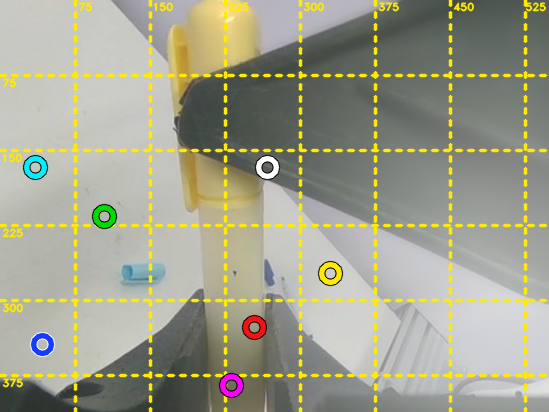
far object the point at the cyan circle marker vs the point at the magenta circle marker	the point at the cyan circle marker
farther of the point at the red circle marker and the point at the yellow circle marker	the point at the yellow circle marker
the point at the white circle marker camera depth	9.5 centimetres
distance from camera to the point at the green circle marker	51.0 centimetres
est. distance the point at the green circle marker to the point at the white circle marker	45.3 centimetres
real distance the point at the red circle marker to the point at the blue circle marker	34.6 centimetres
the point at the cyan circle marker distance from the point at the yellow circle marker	41.3 centimetres
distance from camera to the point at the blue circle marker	39.1 centimetres
